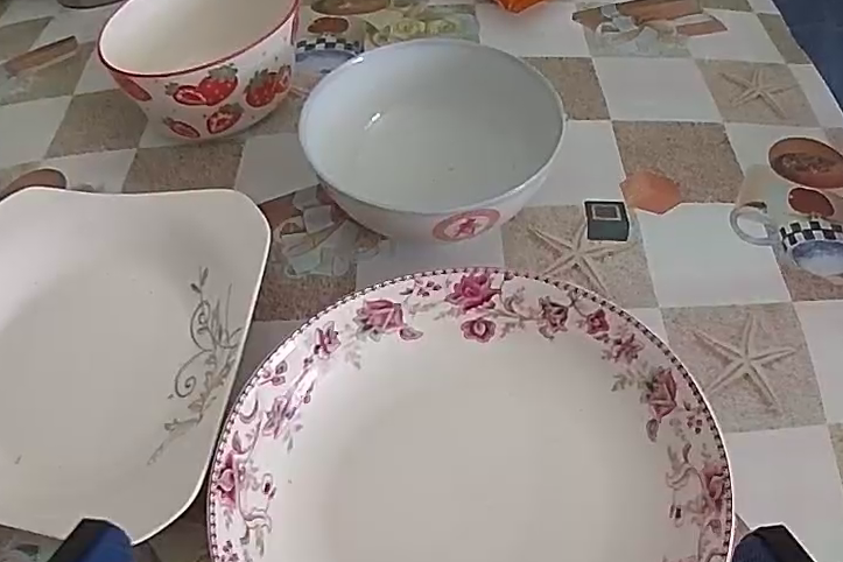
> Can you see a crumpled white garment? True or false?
False.
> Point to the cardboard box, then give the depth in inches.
Cardboard box not found.
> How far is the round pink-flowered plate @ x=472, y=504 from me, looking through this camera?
10.2 inches.
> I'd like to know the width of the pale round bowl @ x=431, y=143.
4.5 inches.
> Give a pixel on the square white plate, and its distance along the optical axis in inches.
x=81, y=358, 11.8 inches
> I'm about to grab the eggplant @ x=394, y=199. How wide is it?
No eggplant in this image.
